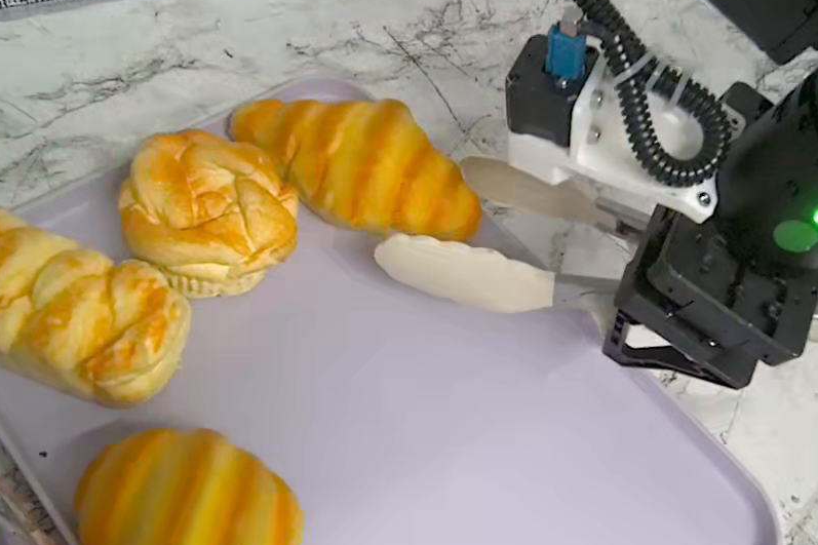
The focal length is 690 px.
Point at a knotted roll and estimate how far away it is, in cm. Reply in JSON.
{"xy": [207, 210], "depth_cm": 33.9}
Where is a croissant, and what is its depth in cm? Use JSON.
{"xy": [353, 169], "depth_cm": 37.1}
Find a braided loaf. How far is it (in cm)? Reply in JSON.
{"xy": [55, 308], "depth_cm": 29.2}
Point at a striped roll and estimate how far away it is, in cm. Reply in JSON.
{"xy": [189, 518], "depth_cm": 26.3}
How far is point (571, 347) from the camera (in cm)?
39.1
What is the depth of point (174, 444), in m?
0.281
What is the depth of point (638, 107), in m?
0.246
